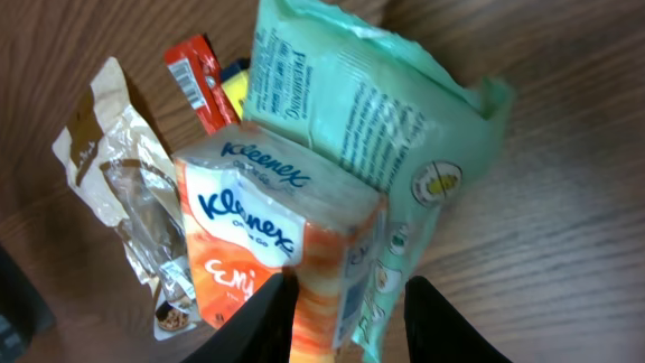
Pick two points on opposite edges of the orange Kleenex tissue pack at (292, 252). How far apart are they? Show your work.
Actual size ≈ 5.5 cm
Opposite edges: (181, 202), (366, 285)
Size in pixels = √((366 − 181)² + (285 − 202)²) = 203 px
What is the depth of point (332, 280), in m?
0.088
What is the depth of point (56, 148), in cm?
35.4
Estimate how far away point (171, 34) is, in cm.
24.5
